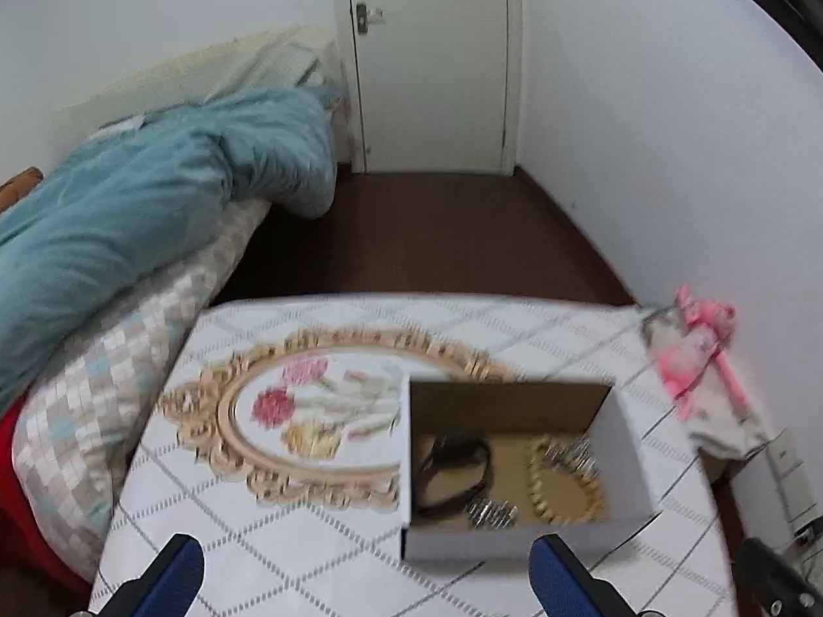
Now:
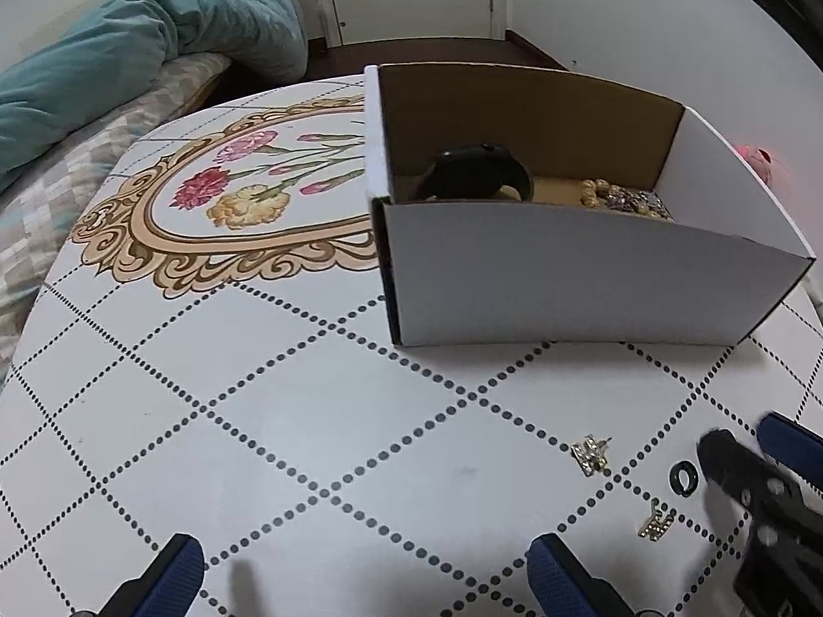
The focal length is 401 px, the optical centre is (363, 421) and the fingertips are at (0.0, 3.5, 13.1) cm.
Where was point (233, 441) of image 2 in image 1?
[308, 604]
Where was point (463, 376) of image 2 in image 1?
[437, 578]
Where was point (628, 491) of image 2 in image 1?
out of view
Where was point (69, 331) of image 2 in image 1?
[179, 504]
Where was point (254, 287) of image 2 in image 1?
[319, 511]
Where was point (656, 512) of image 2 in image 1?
out of view
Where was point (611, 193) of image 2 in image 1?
[548, 448]
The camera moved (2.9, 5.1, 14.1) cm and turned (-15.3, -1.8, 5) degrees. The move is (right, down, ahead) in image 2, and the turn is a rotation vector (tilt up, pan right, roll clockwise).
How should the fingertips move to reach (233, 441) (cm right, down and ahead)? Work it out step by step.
Same point in image 1: (308, 604)
Lens distortion: small
Without the rotation = (308, 604) rotated by (15.3, 1.8, -5) degrees = (335, 489)
Shift in x = 335 - 233 = 102 px
Pixels from centre = 335 - 363 = -28 px
Depth = (focal length * move right - pixels from centre * move ahead) / shift = (401 * 2.9 - (-28) * 14.1) / 102 = (1162.9 - (-394.8)) / 102 = 1557.7 / 102 = 15.3 cm
Right of the camera: about -5.2 cm
Down from the camera: about 0.8 cm
Offset = (right, down, depth) - fingertips = (-5.2, 0.8, 15.3) - (0.0, 3.5, 13.1) = (-5.2, -2.7, 2.2) cm
Between the fingers? no
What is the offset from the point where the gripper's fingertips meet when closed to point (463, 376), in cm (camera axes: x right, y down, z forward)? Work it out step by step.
Same point in image 1: (437, 578)
Lens distortion: too large to triangulate
Depth: about 14.3 cm
Right of the camera: about 3.7 cm
Down from the camera: about -1.7 cm
Offset = (right, down, depth) - fingertips = (3.7, -1.7, 14.3) - (0.0, 3.5, 13.1) = (3.7, -5.2, 1.2) cm
Between the fingers? no
